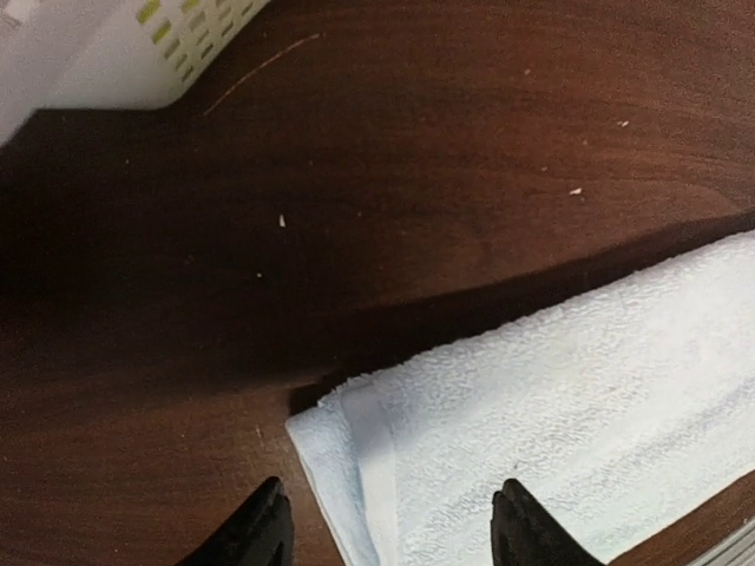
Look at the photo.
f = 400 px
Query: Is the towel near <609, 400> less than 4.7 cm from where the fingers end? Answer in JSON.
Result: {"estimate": false}
